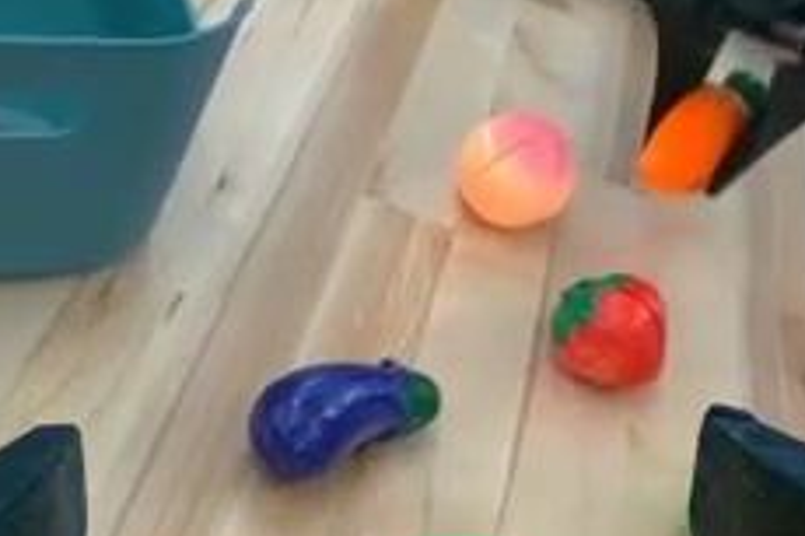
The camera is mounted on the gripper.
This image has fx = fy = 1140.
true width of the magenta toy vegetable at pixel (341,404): 1.2in
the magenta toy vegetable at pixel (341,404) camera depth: 15.1in
